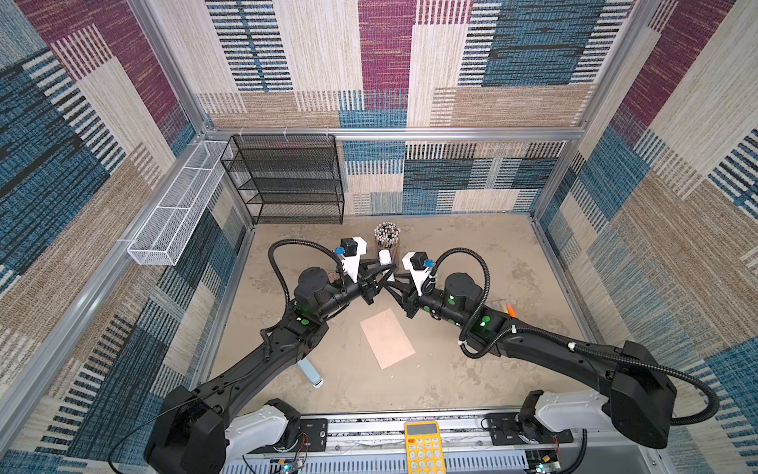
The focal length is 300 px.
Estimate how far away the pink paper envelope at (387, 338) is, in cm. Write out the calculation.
Edge pixels: (375, 314), (399, 361)
True size ≈ 15.8 cm
Size in pixels = √((399 - 375)² + (361 - 314)²) = 53 px
Depth = focal length · true size / size in pixels = 300 · 15.8 / 53 = 89.4 cm
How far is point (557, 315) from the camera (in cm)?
94.4
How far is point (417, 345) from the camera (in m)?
0.899
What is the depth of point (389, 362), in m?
0.863
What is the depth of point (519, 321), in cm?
56.3
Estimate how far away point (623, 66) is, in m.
0.803
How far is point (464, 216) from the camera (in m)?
1.247
